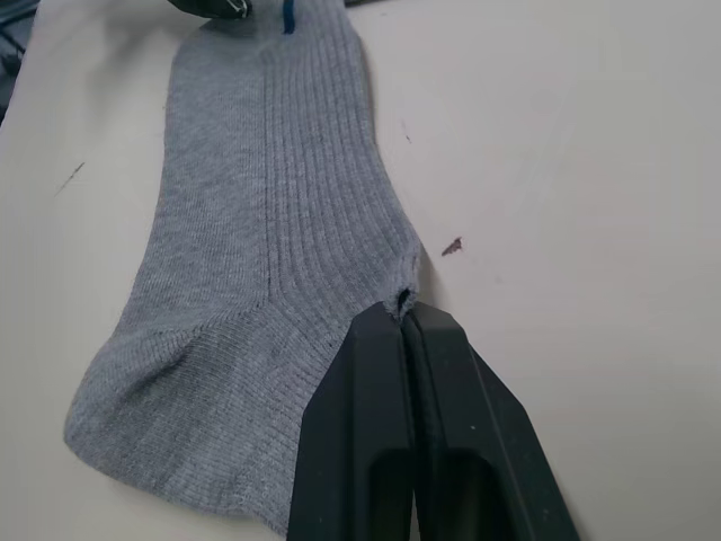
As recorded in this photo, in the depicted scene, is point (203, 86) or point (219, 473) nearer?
point (219, 473)

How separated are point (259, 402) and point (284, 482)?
0.019 meters

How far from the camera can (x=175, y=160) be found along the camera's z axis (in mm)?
155

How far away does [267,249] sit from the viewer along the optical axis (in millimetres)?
123

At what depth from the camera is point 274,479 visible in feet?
0.289

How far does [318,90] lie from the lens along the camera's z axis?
0.156 metres

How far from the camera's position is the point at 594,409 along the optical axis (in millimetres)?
87

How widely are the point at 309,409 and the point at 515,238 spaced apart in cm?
7.1

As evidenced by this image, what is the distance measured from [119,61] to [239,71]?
0.256 ft

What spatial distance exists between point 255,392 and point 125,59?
19.1 cm

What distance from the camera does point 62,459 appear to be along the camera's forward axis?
0.105 metres

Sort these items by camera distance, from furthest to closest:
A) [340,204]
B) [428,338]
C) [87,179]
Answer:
[87,179] > [340,204] > [428,338]

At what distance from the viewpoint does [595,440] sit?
84mm

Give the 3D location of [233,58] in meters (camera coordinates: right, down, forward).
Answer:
(-0.051, -0.089, 0.181)

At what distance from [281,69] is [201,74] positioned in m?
0.036

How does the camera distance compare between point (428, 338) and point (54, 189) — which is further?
point (54, 189)

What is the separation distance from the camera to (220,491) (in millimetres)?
91

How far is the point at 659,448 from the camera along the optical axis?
0.268 feet

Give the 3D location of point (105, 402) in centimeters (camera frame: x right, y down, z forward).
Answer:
(-6.0, 3.1, 10.4)

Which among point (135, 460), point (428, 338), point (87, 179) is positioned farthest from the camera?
point (87, 179)

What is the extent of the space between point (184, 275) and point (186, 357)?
0.096ft

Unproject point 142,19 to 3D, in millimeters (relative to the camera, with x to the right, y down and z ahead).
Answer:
(-112, -132, 228)

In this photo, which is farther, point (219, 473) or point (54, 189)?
point (54, 189)
